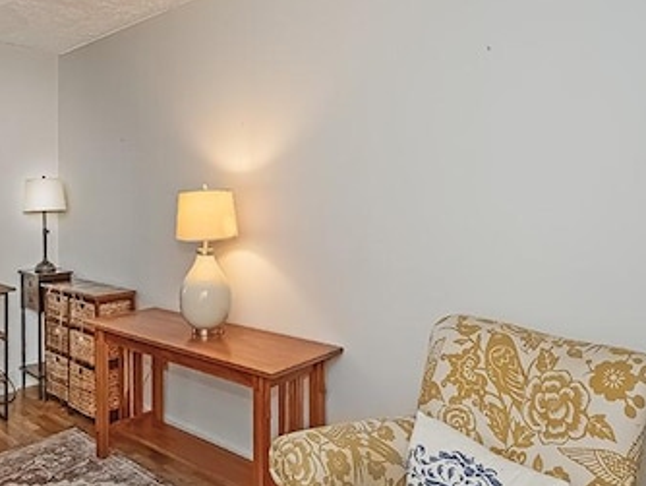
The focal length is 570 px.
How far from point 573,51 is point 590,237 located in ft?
1.95

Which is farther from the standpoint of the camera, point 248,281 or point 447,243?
point 248,281

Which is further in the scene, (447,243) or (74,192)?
(74,192)

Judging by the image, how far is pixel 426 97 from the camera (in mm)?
2278

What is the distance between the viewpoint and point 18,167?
3742 mm

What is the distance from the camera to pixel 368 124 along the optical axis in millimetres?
2435

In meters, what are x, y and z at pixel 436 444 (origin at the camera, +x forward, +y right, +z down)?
(1.79, 0.31, 0.58)

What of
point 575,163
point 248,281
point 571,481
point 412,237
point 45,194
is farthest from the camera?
point 45,194

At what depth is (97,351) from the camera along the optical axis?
2.84 meters

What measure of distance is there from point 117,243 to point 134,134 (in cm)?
73

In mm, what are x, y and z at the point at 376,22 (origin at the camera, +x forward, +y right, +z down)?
(2378, 202, -912)

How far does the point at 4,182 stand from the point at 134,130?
44.3 inches

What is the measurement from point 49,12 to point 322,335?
95.8 inches

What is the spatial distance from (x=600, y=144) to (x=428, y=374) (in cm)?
90

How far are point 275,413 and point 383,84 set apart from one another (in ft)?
5.10

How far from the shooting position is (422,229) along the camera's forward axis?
2.33m

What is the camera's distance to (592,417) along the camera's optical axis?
1.69 m

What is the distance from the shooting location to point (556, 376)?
179cm

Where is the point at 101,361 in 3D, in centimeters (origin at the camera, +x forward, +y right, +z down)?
(285, -117, 62)

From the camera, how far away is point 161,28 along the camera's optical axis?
10.6 feet

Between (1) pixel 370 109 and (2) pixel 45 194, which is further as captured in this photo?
(2) pixel 45 194

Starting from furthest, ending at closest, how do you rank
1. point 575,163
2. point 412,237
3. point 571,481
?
point 412,237 > point 575,163 > point 571,481

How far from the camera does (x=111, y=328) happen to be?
279 centimetres
